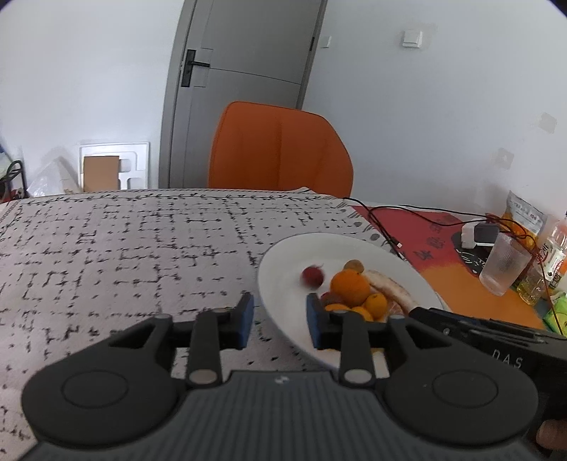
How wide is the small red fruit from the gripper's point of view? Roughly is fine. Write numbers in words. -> Twenty-six millimetres
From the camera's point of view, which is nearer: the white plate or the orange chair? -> The white plate
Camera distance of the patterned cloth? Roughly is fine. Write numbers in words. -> Two hundred seventy-two millimetres
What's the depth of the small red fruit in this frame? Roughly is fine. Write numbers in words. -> Two hundred seventy-seven millimetres
